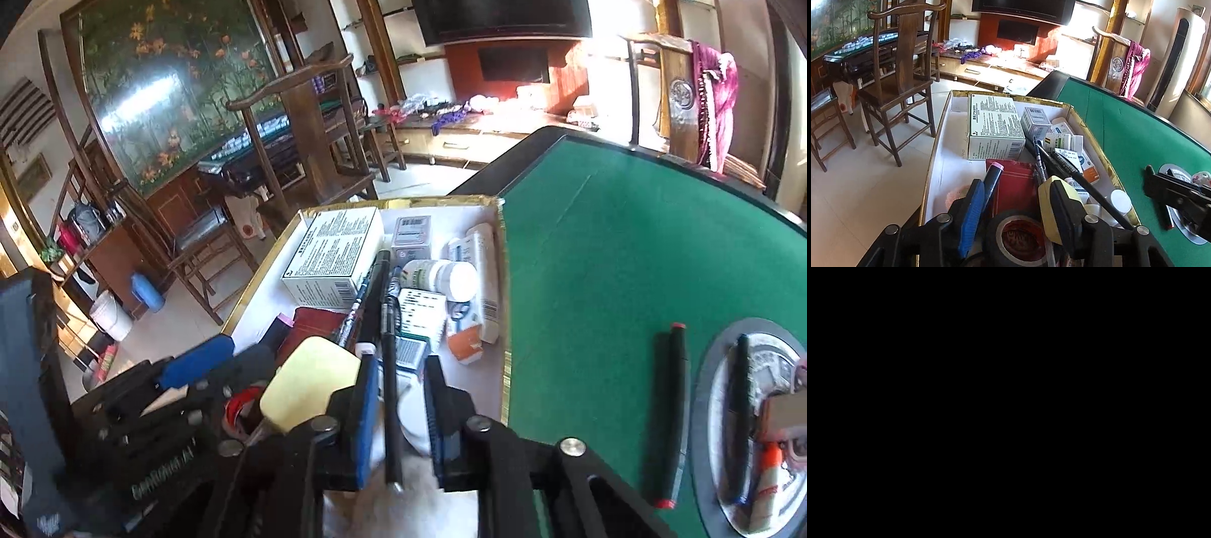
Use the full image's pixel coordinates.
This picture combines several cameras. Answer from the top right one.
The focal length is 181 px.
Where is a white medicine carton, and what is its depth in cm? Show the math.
Location: (993, 126)
Edges: (969, 126), (1021, 128)
Apparent span = √((1021 − 969)² + (128 − 126)²) = 52 px
Physical span ≈ 6.8 cm
Depth = focal length × physical span ÷ apparent span = 181 × 6.8 ÷ 52 = 23.7 cm
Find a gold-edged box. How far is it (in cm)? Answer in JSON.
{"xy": [939, 138], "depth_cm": 20.3}
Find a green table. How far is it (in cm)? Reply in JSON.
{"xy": [1129, 138], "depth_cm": 38.7}
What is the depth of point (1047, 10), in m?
1.619
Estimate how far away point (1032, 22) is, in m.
1.842
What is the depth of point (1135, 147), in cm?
36.0
